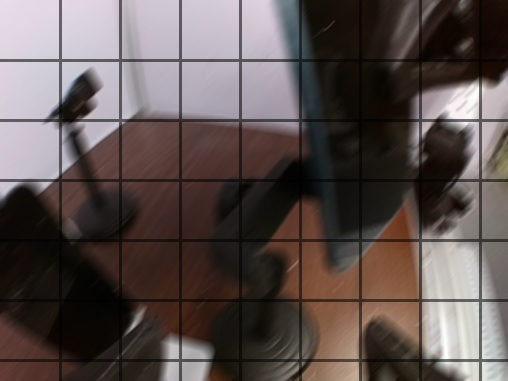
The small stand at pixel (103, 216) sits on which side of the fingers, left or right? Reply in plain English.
Aligning the TCP with the small stand at pixel (103, 216) requires a shift to the left.

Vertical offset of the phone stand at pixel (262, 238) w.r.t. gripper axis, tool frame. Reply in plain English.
The gripper's vertical error to the phone stand at pixel (262, 238), expressed in its own frame, is 2 cm up.

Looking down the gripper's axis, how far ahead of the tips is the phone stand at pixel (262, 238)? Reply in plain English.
The approach depth from the fingertips to the phone stand at pixel (262, 238) is about 4 cm.

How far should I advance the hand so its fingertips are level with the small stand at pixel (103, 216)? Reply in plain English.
Measured along the approach axis, the fingertips are short of the small stand at pixel (103, 216) by 26 cm.

